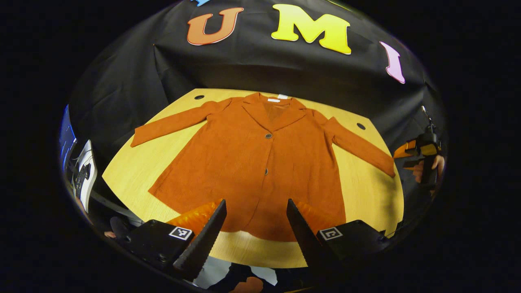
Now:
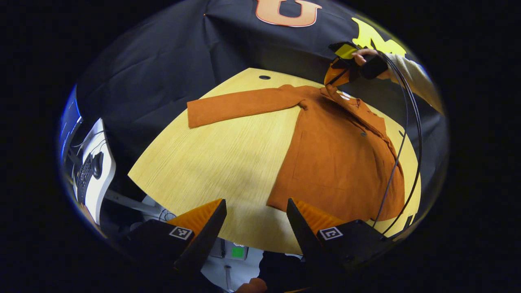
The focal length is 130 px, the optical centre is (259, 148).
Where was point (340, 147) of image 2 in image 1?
[224, 153]
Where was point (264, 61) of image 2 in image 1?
[204, 80]
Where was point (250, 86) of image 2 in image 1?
[181, 108]
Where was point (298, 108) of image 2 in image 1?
[204, 122]
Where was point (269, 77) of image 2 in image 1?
[203, 96]
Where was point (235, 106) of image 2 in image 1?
[159, 129]
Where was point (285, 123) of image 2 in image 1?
[185, 138]
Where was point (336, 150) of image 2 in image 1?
[218, 156]
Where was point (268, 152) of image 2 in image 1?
[162, 161]
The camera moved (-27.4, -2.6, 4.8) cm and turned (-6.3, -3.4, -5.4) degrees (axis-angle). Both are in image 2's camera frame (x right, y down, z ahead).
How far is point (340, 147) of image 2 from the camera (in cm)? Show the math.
Match in image 1: (224, 153)
Lens distortion: too large to triangulate
Estimated depth ≈ 28.3 cm
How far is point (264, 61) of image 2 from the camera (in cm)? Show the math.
Match in image 1: (204, 80)
Lens distortion: too large to triangulate
Estimated depth ≈ 52.3 cm
